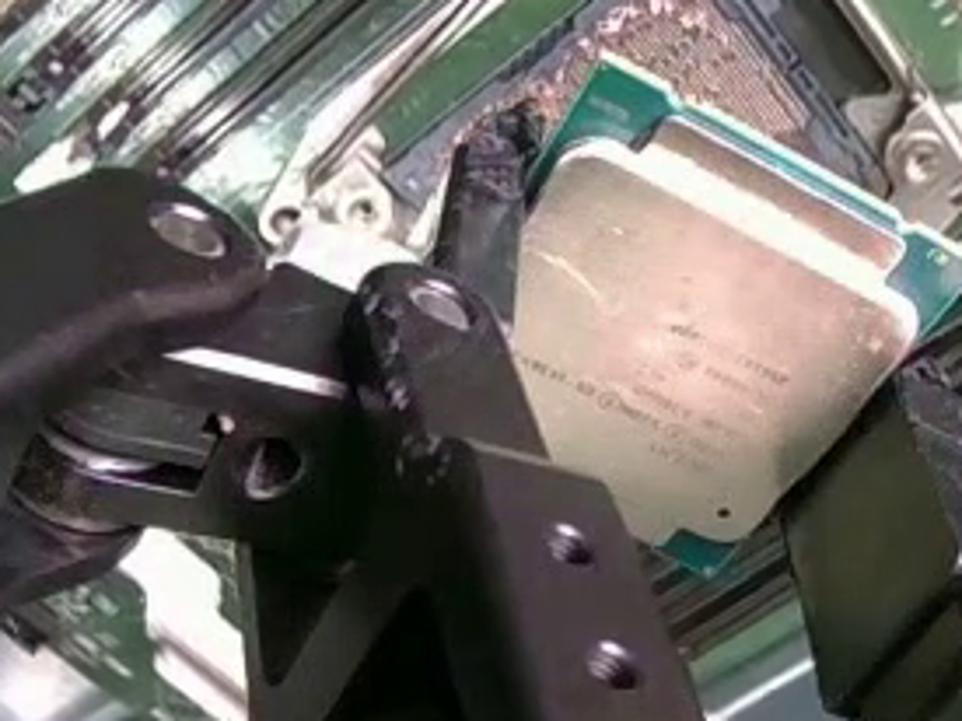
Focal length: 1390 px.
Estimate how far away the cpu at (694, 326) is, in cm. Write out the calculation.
Actual size ≈ 4.1 cm
Endpoints: (521, 223), (848, 419)
Apparent size = √((848 - 521)² + (419 - 223)²) = 381 px
Depth = focal length · actual size / apparent size = 1390 · 4.1 / 381 = 15.0 cm
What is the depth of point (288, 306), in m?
0.115
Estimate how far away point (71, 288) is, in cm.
9.3
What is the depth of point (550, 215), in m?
0.137
